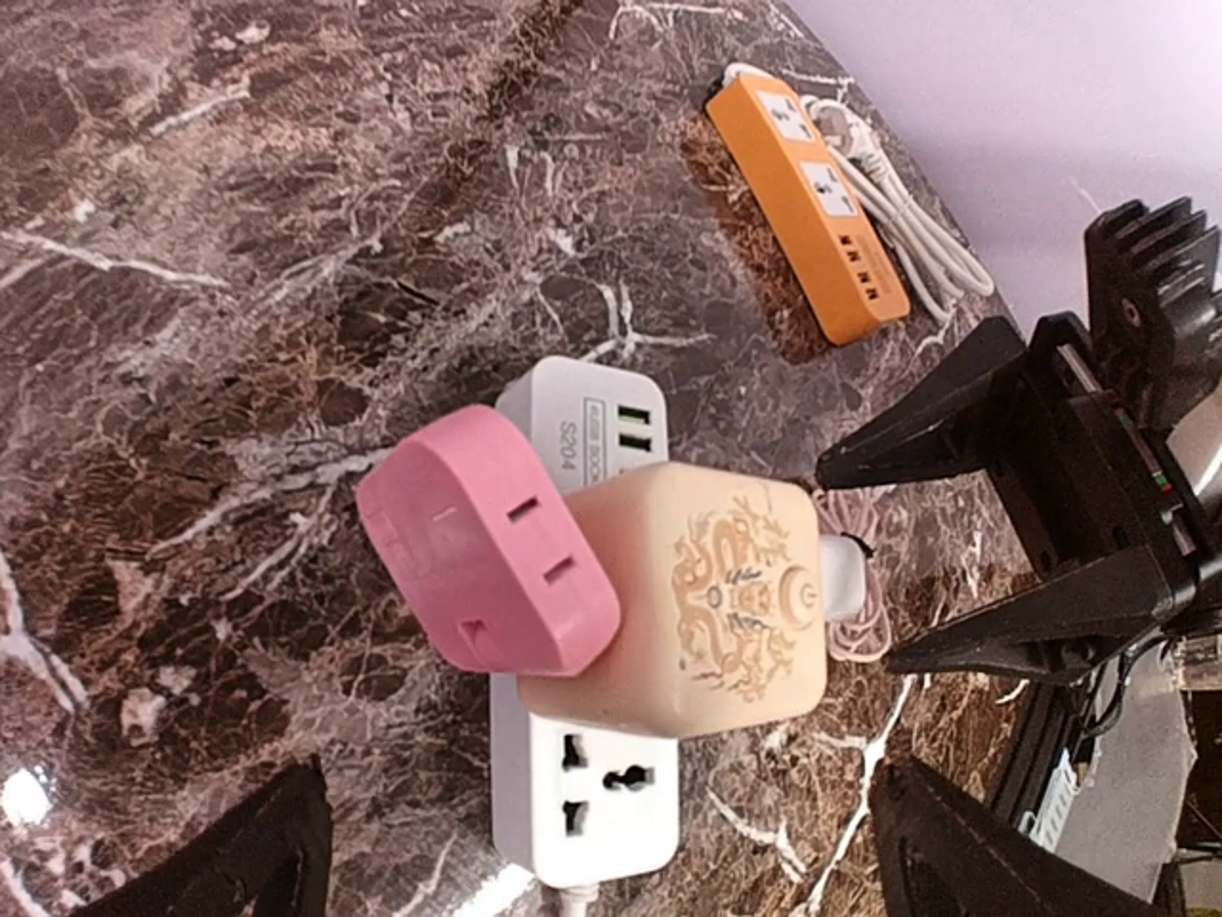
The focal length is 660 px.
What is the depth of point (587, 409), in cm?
20.2
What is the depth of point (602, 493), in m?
0.136
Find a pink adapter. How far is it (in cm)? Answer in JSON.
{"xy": [482, 545], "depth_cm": 11.5}
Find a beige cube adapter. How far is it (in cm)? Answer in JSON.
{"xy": [707, 553], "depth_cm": 13.1}
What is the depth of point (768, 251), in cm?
32.0
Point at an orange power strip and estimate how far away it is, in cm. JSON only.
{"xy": [816, 218], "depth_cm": 30.4}
